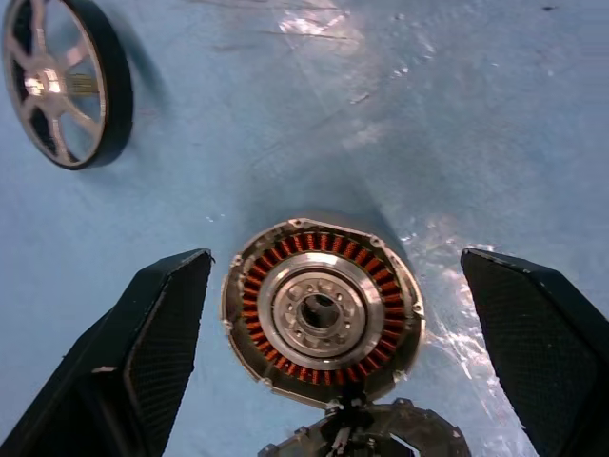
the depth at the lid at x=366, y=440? approx. 0.130 m
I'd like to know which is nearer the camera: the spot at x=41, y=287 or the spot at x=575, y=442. the spot at x=575, y=442
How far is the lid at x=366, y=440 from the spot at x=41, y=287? approx. 0.238 m
